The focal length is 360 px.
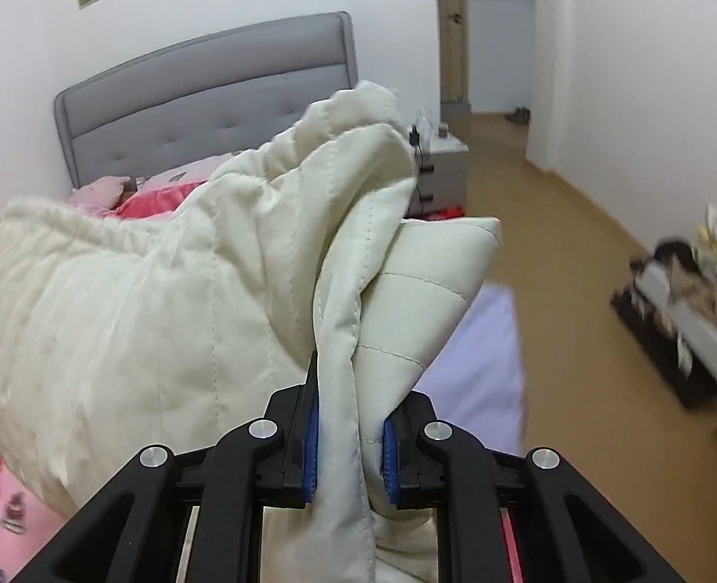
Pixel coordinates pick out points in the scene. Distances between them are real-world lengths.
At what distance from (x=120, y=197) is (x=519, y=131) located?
3.417 m

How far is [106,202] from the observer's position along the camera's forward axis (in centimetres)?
126.2

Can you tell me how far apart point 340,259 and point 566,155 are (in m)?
2.632

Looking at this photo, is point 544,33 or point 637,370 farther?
point 544,33

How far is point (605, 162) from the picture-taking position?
1.699 m

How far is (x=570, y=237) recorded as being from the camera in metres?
1.740

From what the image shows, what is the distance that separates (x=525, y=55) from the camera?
2944 millimetres

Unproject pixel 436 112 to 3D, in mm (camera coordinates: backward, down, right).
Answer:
(-1831, -1030, 459)

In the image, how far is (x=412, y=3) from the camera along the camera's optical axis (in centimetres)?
138.8

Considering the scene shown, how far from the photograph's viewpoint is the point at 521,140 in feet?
9.364

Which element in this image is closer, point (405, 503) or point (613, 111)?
point (405, 503)

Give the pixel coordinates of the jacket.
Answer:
[165,316]

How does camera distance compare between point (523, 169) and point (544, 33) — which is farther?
point (523, 169)

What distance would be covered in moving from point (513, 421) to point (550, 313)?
4.023 feet

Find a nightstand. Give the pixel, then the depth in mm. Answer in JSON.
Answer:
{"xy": [443, 165], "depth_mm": 1627}

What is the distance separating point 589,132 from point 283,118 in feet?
6.169

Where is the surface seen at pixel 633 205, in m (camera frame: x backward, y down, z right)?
(-1.562, -0.477, 1.611)

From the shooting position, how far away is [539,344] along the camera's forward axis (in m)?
1.274

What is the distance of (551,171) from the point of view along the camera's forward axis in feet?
7.418

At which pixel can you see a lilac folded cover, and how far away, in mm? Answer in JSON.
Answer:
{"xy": [478, 362], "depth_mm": 378}
